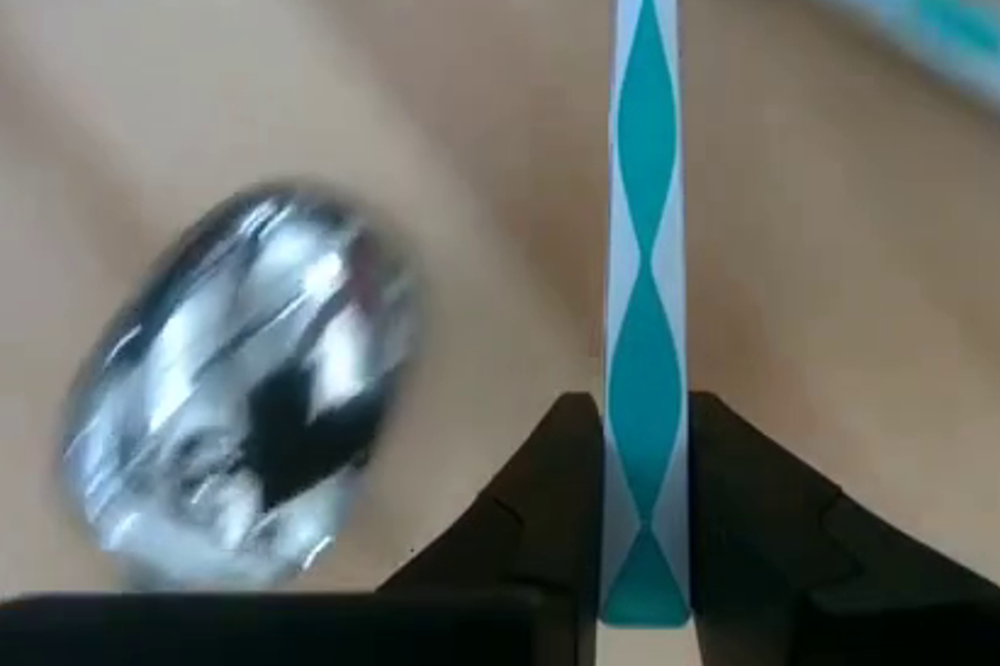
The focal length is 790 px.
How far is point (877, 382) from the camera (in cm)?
11.5
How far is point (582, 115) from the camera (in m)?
0.109
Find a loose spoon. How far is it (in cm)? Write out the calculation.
Location: (242, 411)
Edge pixels: (103, 331), (373, 448)
Span in the image = sqrt((373 - 103)^2 + (448 - 331)^2) = 294 px
Actual span ≈ 3.9 cm
Depth = focal length * actual span / span in the image = 790 * 3.9 / 294 = 10.5 cm
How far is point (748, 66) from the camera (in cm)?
10.7
